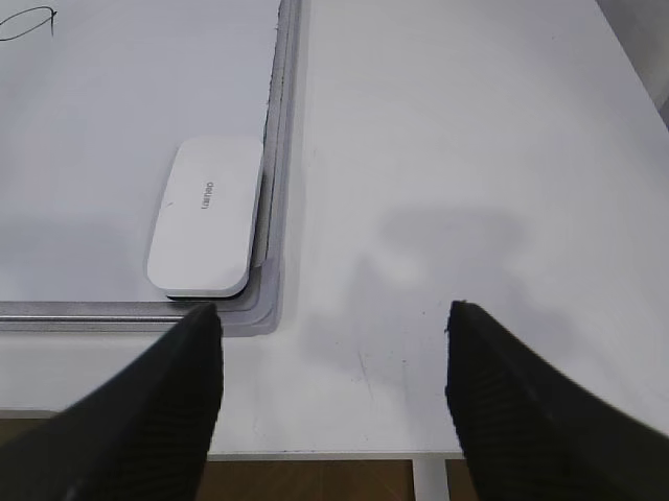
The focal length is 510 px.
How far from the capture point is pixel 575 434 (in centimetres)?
7.1

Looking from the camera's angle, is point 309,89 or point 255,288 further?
point 309,89

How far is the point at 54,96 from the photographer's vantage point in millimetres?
447

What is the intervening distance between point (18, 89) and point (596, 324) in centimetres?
49.6

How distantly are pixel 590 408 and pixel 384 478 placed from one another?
0.235 meters

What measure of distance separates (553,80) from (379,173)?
192 mm

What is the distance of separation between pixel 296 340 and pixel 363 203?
118 millimetres

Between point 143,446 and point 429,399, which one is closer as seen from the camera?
point 143,446

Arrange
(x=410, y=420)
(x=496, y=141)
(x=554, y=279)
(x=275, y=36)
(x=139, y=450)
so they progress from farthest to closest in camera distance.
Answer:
(x=275, y=36) → (x=496, y=141) → (x=554, y=279) → (x=410, y=420) → (x=139, y=450)

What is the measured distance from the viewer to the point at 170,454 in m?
0.086

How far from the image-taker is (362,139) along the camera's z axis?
16.62 inches

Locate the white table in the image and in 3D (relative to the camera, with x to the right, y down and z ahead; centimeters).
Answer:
[470, 158], at (10.7, -5.8, 40.9)

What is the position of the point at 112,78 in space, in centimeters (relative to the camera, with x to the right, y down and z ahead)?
(-20.0, -13.6, 46.1)

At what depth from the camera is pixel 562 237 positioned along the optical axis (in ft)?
1.194

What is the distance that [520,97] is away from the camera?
0.448 meters

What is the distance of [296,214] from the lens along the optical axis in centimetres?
37.9

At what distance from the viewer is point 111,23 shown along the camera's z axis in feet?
1.671

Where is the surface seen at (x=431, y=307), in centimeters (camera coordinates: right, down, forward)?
(6.1, 5.0, 33.4)
